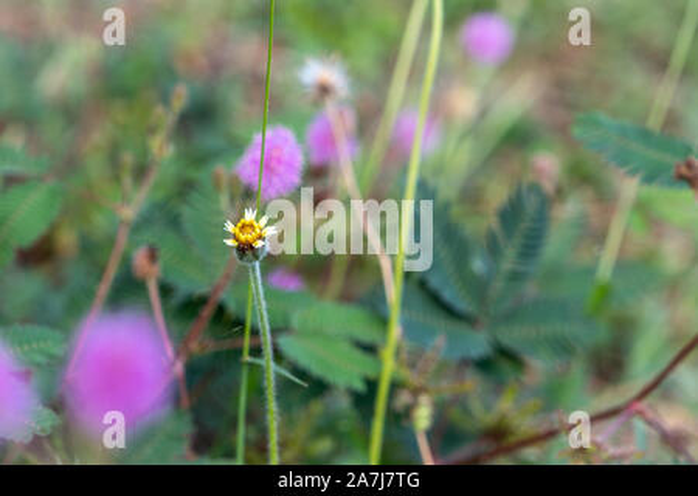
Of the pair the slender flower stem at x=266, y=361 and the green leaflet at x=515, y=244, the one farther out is the green leaflet.
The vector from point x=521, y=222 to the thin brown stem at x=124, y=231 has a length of 111 millimetres.
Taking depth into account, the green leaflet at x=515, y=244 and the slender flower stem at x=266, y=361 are 107 millimetres apart.
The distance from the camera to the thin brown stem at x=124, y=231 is 324 millimetres.
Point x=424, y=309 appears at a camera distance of 345 millimetres.
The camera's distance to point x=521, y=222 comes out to 342 millimetres.
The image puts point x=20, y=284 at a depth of 371 millimetres.
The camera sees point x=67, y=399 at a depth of 308 millimetres.
